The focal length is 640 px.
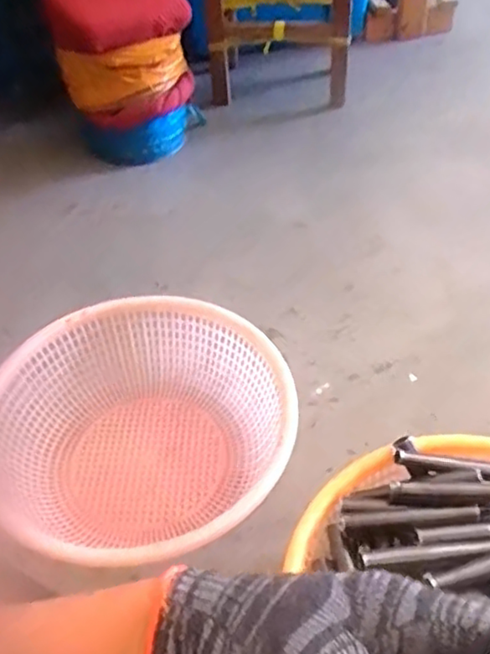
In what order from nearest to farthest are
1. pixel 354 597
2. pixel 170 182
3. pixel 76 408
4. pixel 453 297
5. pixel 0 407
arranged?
pixel 354 597 → pixel 0 407 → pixel 76 408 → pixel 453 297 → pixel 170 182

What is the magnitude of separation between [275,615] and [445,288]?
3.117 ft

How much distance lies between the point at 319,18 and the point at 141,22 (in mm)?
522

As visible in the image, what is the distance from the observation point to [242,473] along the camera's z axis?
0.89m

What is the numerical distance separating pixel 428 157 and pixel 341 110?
9.48 inches

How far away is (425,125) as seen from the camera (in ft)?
4.81

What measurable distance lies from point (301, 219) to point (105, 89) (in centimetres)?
46.8

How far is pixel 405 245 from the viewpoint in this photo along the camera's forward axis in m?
1.18

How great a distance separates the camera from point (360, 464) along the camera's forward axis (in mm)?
750

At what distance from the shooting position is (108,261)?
1.20m

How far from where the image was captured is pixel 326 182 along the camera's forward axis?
130.9 centimetres

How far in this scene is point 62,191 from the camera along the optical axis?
1354mm

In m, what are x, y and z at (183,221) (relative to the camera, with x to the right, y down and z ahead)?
(-0.119, -0.205, 1.269)

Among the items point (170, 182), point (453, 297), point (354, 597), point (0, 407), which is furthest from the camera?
point (170, 182)

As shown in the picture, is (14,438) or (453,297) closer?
(14,438)

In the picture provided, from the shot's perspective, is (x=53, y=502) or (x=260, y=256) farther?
(x=260, y=256)

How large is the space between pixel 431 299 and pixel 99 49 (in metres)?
0.77

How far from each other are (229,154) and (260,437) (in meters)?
0.71

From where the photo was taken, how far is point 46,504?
34.55 inches

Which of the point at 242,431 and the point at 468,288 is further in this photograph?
the point at 468,288

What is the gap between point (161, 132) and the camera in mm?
1416

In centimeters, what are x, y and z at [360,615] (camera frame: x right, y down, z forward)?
(4.0, 10.1, 22.1)

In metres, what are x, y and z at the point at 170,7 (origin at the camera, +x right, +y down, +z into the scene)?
(-0.140, -0.599, 1.238)
